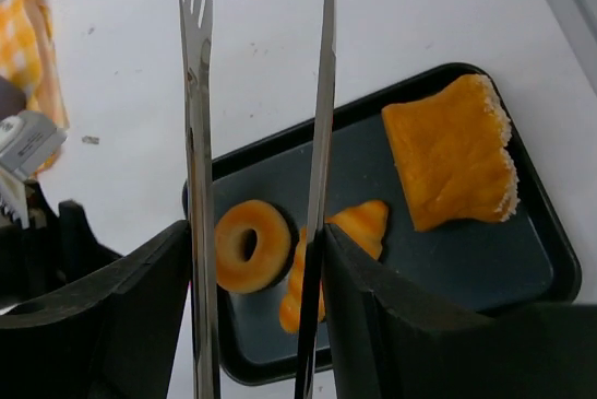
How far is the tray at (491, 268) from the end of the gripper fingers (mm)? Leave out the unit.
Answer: 319
